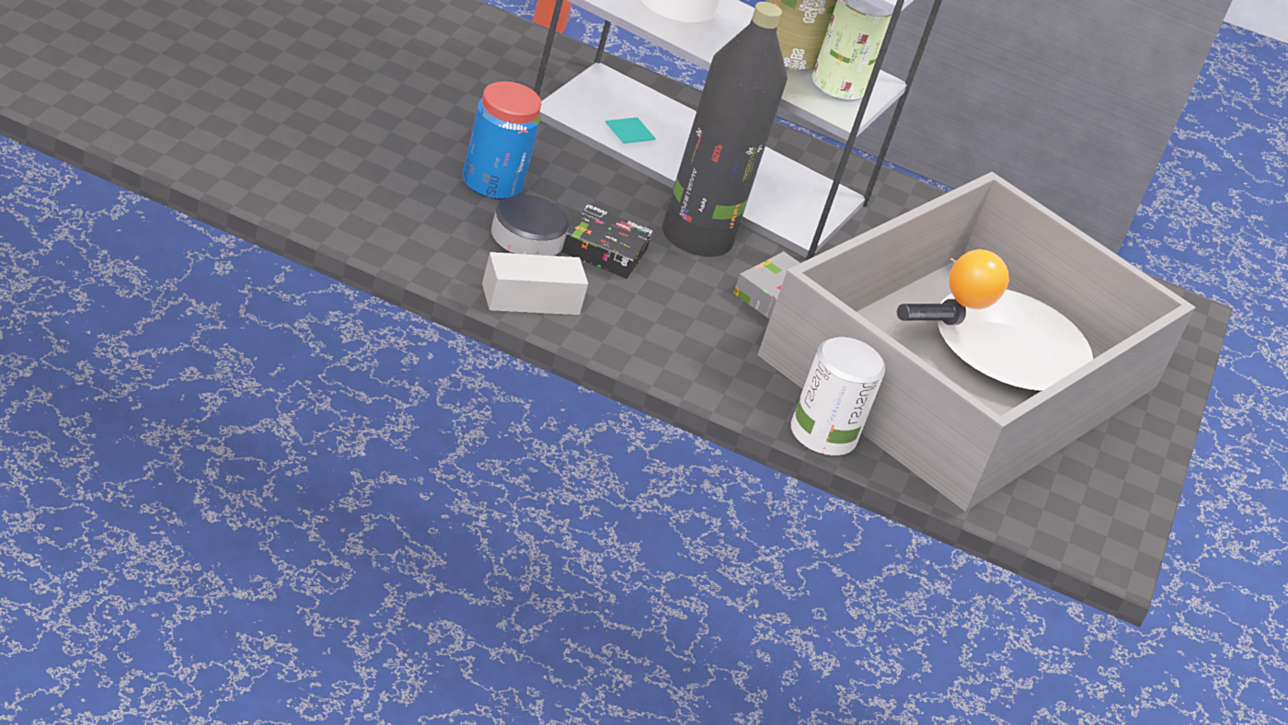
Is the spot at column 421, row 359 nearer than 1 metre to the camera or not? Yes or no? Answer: no
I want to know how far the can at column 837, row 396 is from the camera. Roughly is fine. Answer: 2.4 metres
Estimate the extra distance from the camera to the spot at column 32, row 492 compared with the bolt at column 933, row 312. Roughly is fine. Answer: 0.6 metres
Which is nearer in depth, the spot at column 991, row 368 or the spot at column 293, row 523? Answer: the spot at column 991, row 368
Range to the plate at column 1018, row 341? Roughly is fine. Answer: 2.7 metres
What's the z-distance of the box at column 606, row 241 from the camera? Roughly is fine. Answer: 2.6 metres
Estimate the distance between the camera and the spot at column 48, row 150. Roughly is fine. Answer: 2.6 metres
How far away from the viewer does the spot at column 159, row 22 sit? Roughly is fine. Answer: 2.8 metres
